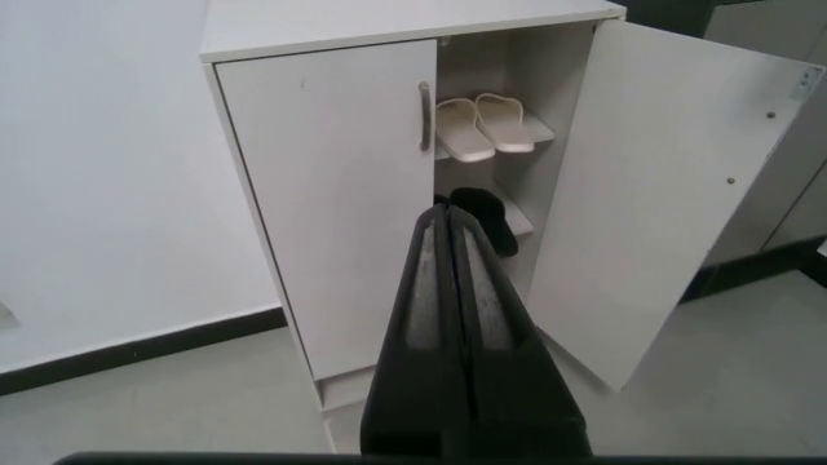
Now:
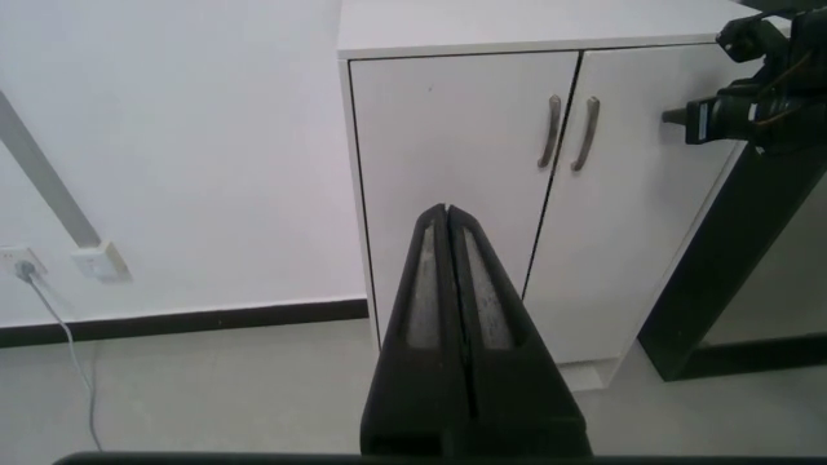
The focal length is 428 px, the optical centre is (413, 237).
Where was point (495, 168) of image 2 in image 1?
[381, 156]
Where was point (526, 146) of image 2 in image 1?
[406, 132]
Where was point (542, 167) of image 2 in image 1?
[424, 150]
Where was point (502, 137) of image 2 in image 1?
[381, 126]
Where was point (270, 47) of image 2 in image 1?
[143, 58]
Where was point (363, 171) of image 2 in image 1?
[250, 172]
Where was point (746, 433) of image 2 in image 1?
[648, 369]
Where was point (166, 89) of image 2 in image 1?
[28, 111]
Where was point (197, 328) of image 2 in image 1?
[110, 365]
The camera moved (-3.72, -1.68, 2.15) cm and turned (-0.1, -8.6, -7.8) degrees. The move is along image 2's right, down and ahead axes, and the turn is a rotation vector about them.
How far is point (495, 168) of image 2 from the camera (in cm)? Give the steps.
Match in image 1: (381, 156)
Lens distortion: small
Without the rotation = (381, 156) rotated by (0.1, 8.6, 7.8) degrees = (457, 156)
Shift in x = 457 - 495 = -38 px
Pixels from centre = 457 - 413 = 44 px
Depth = (focal length * move right - pixels from centre * move ahead) / shift = (428 * (-3.72) - 44 * 2.15) / (-38) = (-1592.16 - 94.6) / (-38) = -1686.76 / (-38) = 44.4 cm
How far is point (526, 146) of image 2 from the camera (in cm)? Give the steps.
Match in image 1: (406, 132)
Lens distortion: small
Without the rotation = (406, 132) rotated by (0.1, 8.6, 7.8) degrees = (485, 134)
Shift in x = 485 - 526 = -41 px
Pixels from centre = 485 - 413 = 72 px
Depth = (focal length * move right - pixels from centre * move ahead) / shift = (428 * (-3.72) - 72 * 2.15) / (-41) = (-1592.16 - 154.8) / (-41) = -1746.96 / (-41) = 42.6 cm
